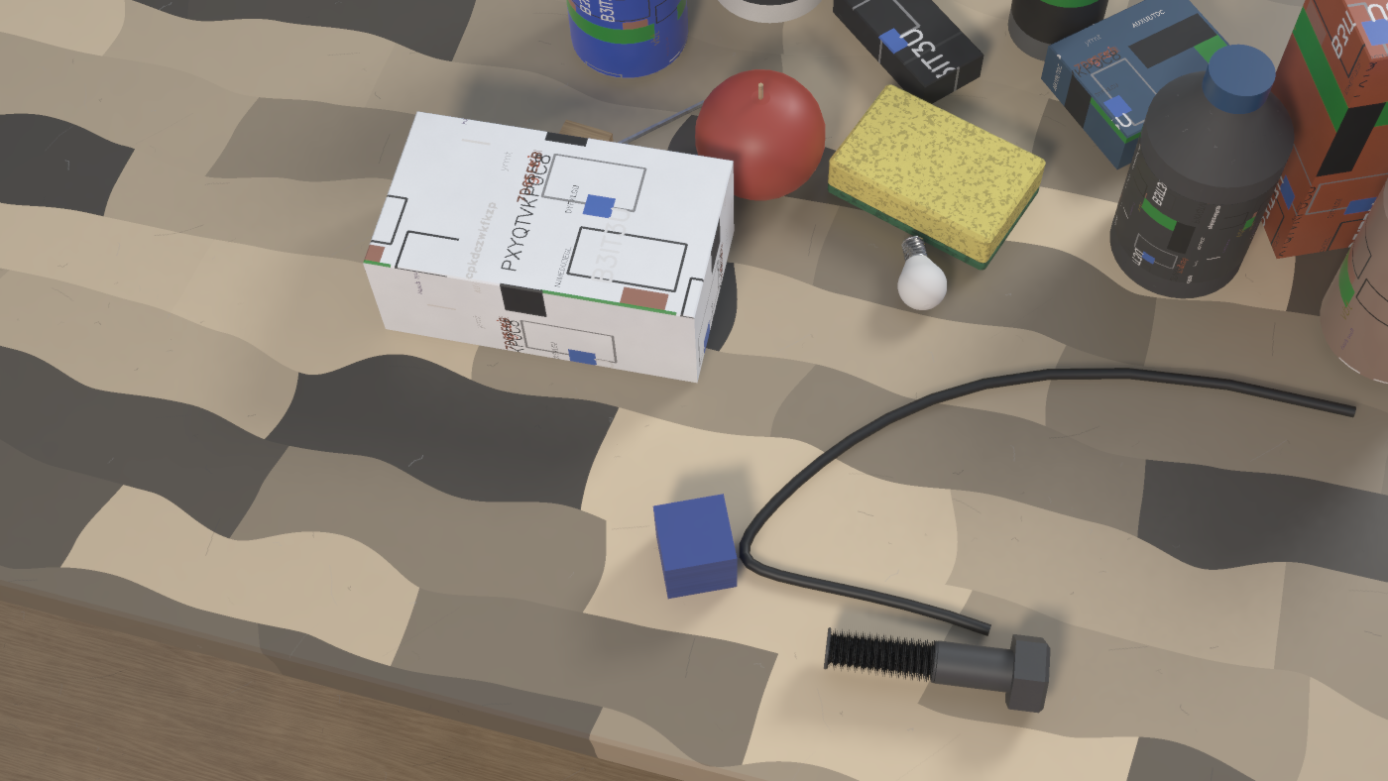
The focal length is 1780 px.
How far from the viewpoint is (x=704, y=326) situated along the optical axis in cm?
88.8

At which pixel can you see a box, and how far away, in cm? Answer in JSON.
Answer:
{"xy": [553, 245], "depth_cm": 86.5}

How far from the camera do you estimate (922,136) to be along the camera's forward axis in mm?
936

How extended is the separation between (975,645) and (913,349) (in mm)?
170

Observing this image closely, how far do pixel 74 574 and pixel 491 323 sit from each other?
23.3 centimetres

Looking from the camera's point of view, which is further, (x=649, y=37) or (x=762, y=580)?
(x=649, y=37)

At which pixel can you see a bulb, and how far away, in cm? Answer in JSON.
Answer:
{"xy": [920, 277], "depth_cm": 89.8}

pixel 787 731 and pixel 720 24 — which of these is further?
pixel 720 24

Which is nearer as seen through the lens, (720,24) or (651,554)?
(651,554)

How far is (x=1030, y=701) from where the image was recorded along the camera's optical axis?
793 mm

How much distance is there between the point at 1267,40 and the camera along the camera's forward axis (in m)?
1.00

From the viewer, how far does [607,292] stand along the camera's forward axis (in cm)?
85.2

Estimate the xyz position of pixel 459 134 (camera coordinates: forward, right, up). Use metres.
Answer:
(0.899, -0.118, 0.129)

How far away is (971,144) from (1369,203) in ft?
0.66

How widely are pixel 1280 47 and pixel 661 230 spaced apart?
382 millimetres

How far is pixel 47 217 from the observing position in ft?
3.15

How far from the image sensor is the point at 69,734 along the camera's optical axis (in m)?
1.57

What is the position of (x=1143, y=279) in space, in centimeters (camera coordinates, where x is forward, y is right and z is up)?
(91.5, 23.1, 5.7)

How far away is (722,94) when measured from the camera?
0.92 metres
